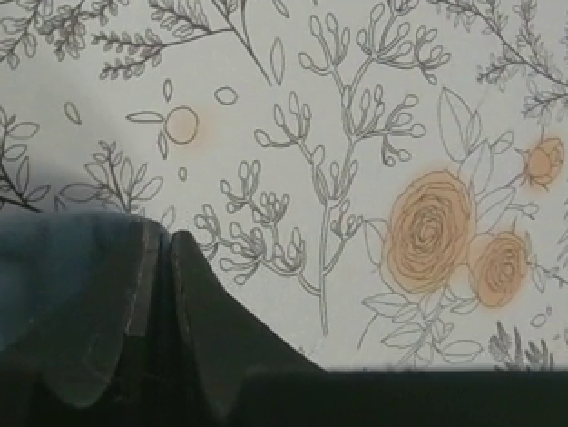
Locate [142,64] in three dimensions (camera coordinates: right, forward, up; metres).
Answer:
(-0.032, 0.156, 0.034)

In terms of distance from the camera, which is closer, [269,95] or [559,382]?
[559,382]

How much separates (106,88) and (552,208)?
0.176 meters

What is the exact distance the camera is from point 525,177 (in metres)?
0.252

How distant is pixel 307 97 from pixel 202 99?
3.2 centimetres

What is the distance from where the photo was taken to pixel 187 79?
0.164 metres

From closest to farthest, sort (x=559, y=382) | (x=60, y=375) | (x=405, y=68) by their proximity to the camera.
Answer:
(x=559, y=382)
(x=60, y=375)
(x=405, y=68)

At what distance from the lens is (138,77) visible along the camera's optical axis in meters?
0.156

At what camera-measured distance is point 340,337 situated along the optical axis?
217mm

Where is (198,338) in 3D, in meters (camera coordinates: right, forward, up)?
(-0.010, 0.087, -0.015)

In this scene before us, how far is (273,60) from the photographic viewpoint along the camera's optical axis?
0.178 metres

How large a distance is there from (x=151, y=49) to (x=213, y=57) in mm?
17

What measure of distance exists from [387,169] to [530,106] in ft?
0.211

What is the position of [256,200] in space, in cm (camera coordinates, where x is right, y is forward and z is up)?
(-0.7, 18.6, 0.3)

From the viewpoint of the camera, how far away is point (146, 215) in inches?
6.58

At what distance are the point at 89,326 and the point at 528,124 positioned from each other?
7.65 inches

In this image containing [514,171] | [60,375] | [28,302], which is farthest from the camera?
[514,171]

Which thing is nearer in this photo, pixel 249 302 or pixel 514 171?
pixel 249 302

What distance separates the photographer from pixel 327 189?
200 millimetres

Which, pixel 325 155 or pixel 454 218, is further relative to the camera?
pixel 454 218

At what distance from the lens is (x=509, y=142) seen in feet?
0.795

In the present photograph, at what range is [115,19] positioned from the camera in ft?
0.490

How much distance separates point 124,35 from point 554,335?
0.681 feet
